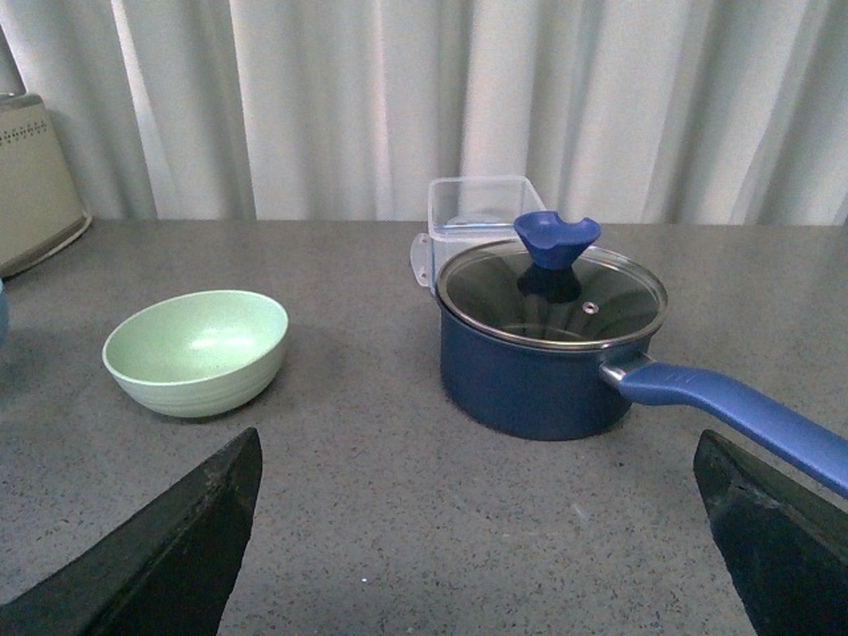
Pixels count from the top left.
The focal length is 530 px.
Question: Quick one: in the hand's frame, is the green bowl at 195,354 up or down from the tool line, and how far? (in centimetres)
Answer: down: 18.3

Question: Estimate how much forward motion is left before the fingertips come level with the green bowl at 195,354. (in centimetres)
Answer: 30.7

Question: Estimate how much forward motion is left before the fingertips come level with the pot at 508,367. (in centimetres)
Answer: 21.7

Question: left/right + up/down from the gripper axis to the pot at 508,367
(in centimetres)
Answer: right: 4.7, then down: 13.3

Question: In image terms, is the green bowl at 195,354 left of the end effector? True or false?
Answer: True.

